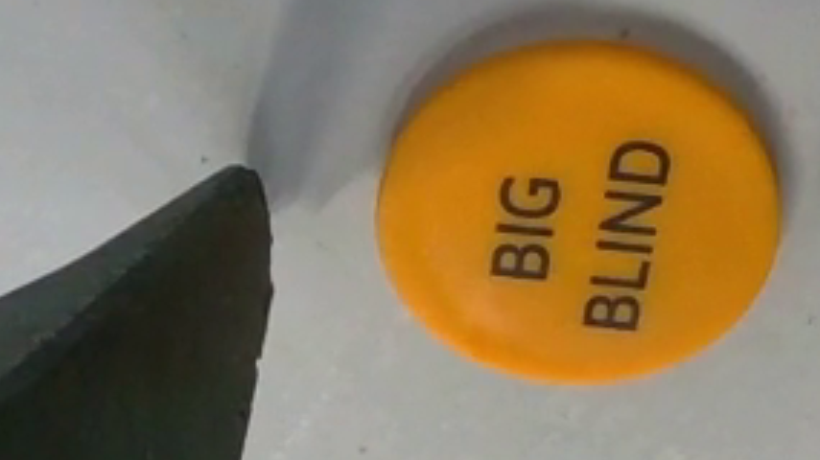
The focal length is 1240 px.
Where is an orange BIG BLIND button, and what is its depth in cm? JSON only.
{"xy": [579, 185], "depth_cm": 14.7}
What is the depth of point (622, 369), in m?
0.159
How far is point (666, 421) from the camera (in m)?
0.168
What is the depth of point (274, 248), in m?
0.155
